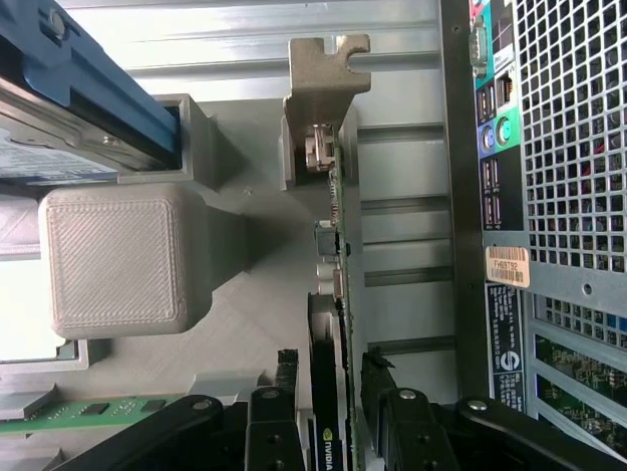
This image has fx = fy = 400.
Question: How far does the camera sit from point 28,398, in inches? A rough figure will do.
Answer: approx. 8 in

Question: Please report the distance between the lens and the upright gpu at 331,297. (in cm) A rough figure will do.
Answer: approx. 14 cm

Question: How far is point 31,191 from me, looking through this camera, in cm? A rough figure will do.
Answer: approx. 20 cm

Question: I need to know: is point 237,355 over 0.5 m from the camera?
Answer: no

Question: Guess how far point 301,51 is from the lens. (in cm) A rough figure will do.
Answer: approx. 9 cm

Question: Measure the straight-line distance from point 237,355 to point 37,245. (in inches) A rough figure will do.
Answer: approx. 5 in

